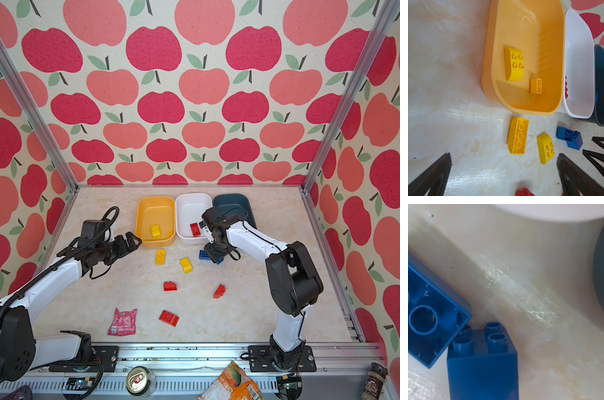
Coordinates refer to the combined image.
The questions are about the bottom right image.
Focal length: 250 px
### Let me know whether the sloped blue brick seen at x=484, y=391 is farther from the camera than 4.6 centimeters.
yes

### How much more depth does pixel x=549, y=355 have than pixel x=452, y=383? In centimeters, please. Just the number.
4.0

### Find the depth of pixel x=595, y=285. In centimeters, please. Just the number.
13.5

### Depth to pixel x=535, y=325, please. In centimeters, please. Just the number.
14.6

